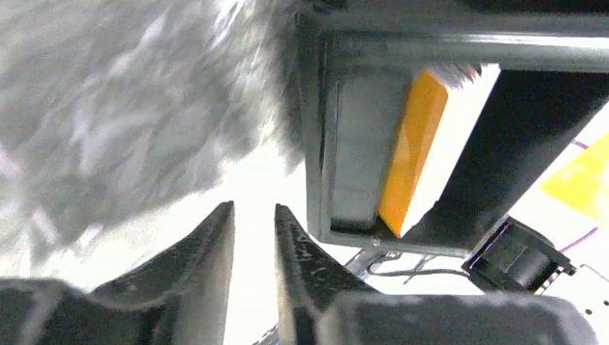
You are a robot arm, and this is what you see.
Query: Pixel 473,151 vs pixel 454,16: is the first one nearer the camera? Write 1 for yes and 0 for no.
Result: 0
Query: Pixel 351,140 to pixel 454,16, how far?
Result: About 4.2 centimeters
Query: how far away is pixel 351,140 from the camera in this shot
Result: About 11.7 centimeters
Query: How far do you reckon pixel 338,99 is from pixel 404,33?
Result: About 2.4 centimeters
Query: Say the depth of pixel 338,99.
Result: About 10.2 centimeters
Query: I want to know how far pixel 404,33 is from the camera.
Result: About 8.3 centimeters
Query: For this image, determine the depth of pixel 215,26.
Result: About 10.3 centimeters
